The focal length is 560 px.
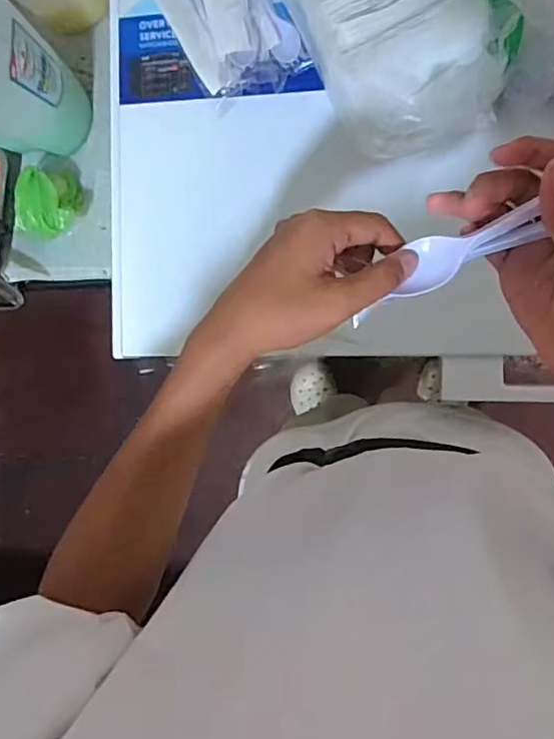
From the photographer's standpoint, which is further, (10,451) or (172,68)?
(10,451)

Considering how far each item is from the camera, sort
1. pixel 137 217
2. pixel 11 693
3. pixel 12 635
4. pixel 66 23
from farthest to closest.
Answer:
pixel 66 23 → pixel 137 217 → pixel 12 635 → pixel 11 693

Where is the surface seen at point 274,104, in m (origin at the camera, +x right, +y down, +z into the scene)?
(-0.002, -0.263, 0.540)

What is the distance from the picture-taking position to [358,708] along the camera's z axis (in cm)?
23.7

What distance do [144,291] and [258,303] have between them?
33.4 cm

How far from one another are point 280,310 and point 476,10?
328mm

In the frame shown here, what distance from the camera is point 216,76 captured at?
548mm

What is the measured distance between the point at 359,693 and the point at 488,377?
38.6 cm

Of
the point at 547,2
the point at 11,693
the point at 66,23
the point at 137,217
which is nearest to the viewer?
the point at 11,693

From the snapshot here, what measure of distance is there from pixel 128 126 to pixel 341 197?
23.4 cm

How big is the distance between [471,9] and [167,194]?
0.333m

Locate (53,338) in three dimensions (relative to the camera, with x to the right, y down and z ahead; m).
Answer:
(-0.549, -0.077, 1.385)

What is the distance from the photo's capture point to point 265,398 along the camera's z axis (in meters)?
1.381

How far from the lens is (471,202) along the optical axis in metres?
0.306

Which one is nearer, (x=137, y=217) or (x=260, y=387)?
(x=137, y=217)

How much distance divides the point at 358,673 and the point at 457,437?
0.329 meters

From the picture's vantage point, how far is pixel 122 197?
1.957 ft

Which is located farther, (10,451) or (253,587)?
(10,451)

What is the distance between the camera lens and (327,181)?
0.559 metres

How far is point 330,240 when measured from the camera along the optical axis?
1.033 ft

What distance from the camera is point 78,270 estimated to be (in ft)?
2.620

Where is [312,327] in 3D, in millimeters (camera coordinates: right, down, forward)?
(20, -24, 316)

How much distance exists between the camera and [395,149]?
527 millimetres
